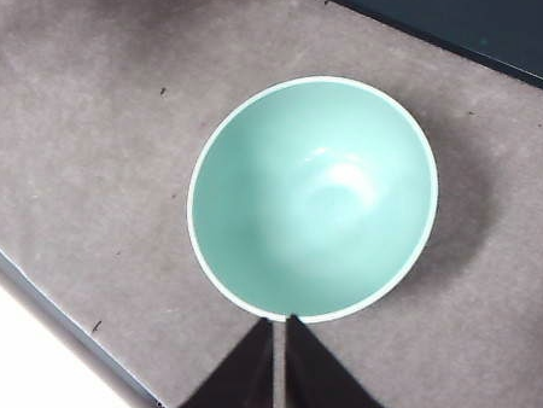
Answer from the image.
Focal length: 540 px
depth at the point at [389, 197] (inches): 11.1
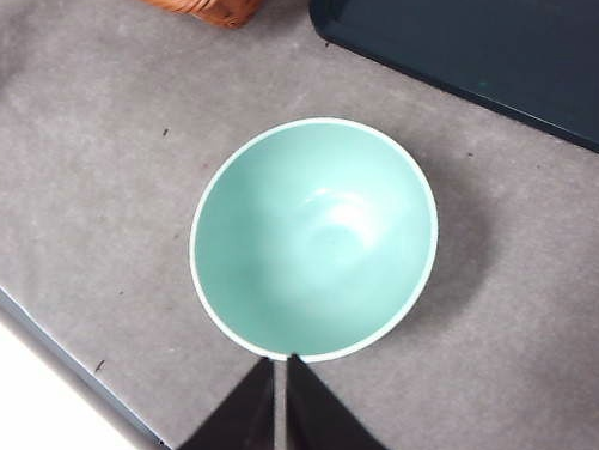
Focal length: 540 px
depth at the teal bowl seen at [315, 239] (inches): 11.9
